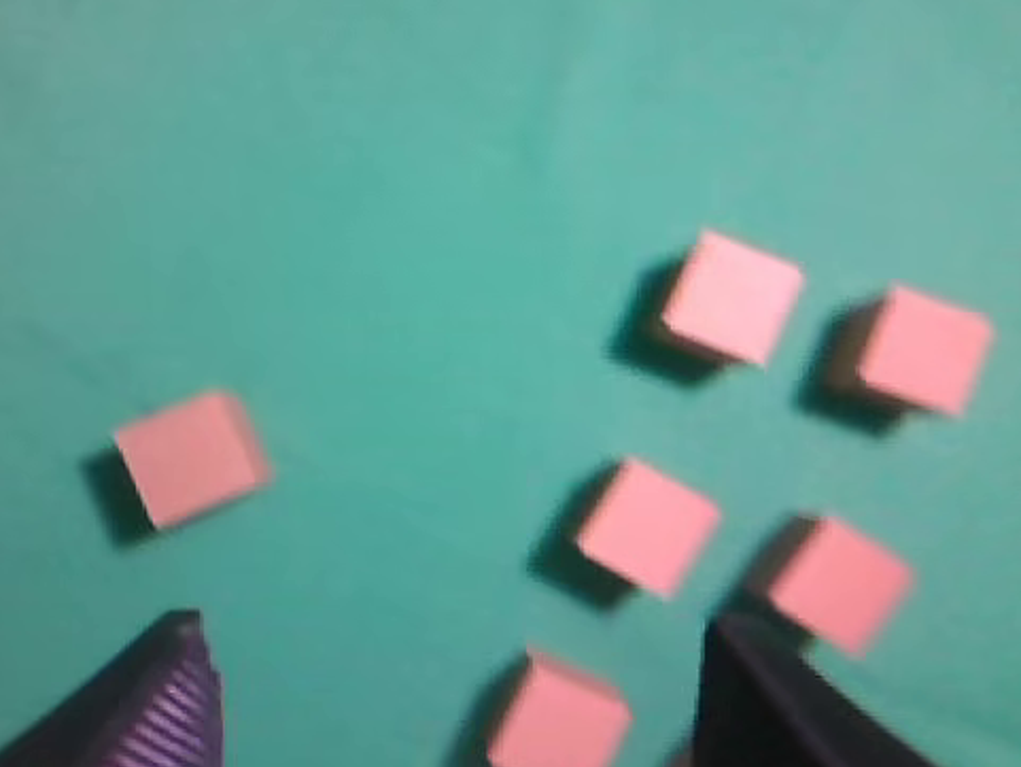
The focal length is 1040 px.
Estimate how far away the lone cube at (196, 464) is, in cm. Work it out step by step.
Actual size: about 3.0 cm
Edge pixels: (171, 407), (215, 506)
Apparent size = sqrt((215 - 171)^2 + (506 - 407)^2) = 108 px
Depth = focal length * actual size / apparent size = 1040 * 3.0 / 108 = 28.9 cm
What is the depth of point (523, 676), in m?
0.304
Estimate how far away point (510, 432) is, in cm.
32.2
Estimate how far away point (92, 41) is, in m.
0.320
